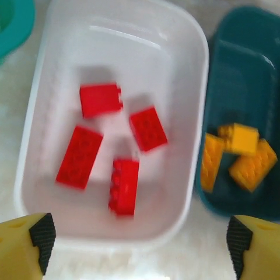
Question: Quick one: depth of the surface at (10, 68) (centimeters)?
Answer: 24.4 centimeters.

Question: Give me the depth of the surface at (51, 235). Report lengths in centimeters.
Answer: 9.8 centimeters.

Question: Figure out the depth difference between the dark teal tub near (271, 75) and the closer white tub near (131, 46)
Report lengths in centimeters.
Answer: 6.2 centimeters.

